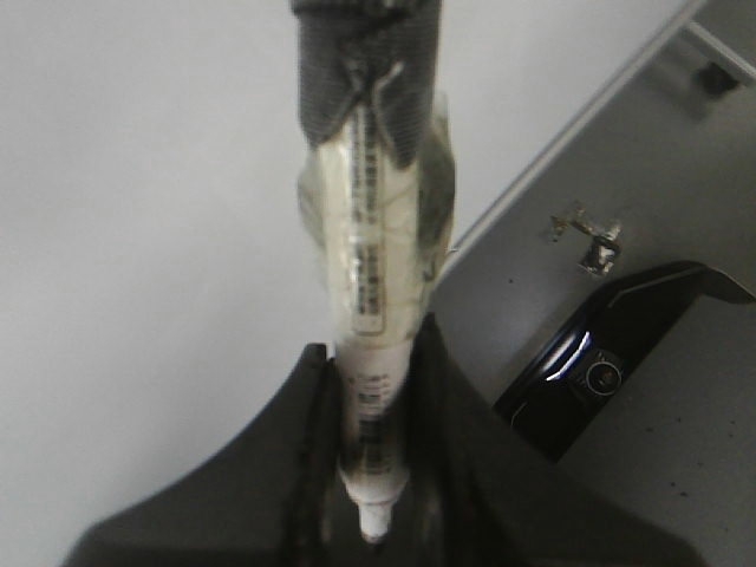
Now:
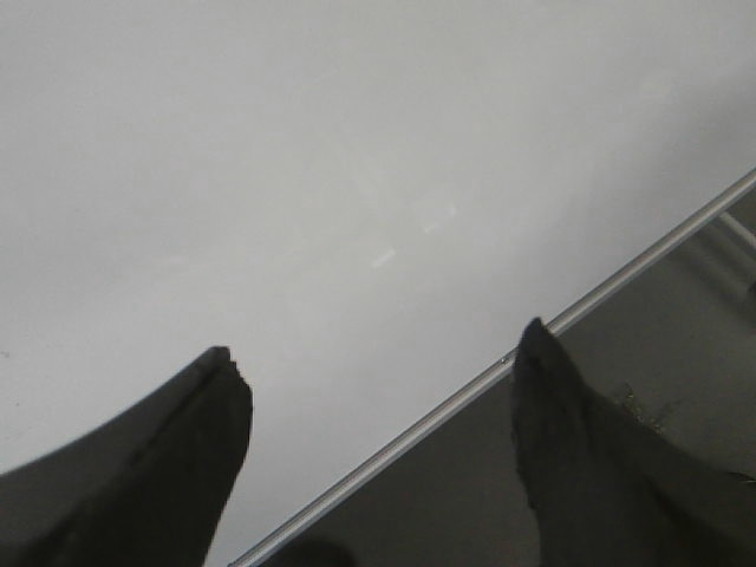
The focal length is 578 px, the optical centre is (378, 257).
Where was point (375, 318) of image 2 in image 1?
[301, 252]
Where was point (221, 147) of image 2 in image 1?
[31, 114]
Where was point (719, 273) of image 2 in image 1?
[657, 66]
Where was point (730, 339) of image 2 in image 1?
[671, 134]
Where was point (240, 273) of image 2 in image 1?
[120, 255]
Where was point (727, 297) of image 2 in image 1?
[665, 90]
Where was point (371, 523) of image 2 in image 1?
hidden
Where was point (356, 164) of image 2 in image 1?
[227, 88]
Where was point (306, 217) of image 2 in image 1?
[183, 169]
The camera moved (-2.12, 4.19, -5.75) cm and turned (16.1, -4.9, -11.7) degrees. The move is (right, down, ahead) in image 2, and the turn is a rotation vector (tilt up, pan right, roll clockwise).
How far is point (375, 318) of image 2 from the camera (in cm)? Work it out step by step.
In image 1: (301, 252)
Lens distortion: small
Without the rotation = (301, 252) rotated by (-16.1, 4.9, 11.7) degrees = (335, 406)
Shift in y = 406 − 318 = 88 px
Pixels from centre = 406 − 257 = 149 px
Depth = (focal length × move down − pixels from centre × move ahead) / shift = (578 × 4.19 − 149 × (-5.75)) / 88 = (2421.82 − (-856.75)) / 88 = 3278.57 / 88 = 37.3 cm
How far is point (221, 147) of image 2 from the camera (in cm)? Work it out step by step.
In image 1: (31, 114)
Lens distortion: small
Without the rotation = (31, 114) rotated by (-16.1, 4.9, 11.7) degrees = (125, 224)
Shift in x = 125 − 221 = -96 px
Pixels from centre = 125 − 378 = -253 px
Depth = (focal length × move right − pixels from centre × move ahead) / shift = (578 × (-2.12) − (-253) × (-5.75)) / (-96) = (-1225.36 − 1454.75) / (-96) = -2680.11 / (-96) = 27.9 cm
